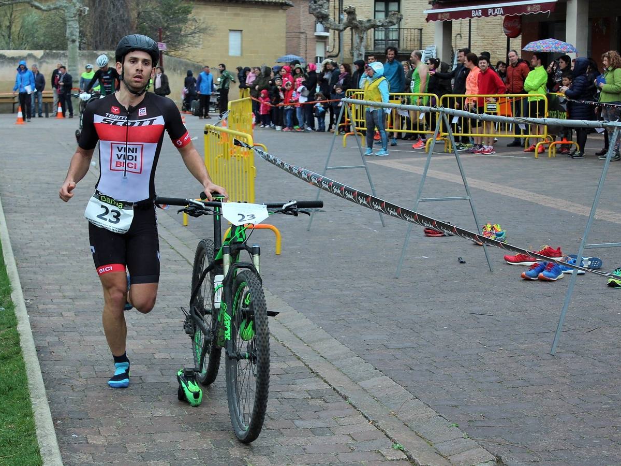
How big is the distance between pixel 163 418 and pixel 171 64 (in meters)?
36.5

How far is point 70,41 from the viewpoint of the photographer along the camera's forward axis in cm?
3557

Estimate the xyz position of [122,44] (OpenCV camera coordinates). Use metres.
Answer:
(-1.02, -1.02, 4.81)

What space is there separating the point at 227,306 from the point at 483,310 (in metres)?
3.03

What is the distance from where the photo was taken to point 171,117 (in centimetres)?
505

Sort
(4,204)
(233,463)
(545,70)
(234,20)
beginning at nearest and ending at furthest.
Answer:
(233,463)
(4,204)
(545,70)
(234,20)

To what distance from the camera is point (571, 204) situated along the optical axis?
11640 millimetres

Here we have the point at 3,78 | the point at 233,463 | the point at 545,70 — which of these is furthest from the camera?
the point at 3,78

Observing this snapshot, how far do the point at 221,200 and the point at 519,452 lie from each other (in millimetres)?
2012

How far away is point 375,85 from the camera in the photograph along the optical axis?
680 inches

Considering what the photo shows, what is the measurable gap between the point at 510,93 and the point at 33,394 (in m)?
14.8

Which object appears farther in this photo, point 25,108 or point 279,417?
point 25,108

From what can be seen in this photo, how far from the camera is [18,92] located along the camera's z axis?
3006 centimetres

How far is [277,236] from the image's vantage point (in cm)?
906

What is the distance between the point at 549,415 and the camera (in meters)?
4.79

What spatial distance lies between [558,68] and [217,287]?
49.9 feet

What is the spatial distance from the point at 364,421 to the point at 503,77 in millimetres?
16678

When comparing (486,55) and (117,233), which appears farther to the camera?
(486,55)

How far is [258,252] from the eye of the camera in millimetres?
4394

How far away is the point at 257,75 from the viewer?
2864 cm

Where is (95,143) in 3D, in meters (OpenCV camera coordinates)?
(-1.24, -0.51, 5.09)

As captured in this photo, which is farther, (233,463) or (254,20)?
(254,20)

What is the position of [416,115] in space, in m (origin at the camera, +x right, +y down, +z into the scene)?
(2.31, -2.57, 19.35)
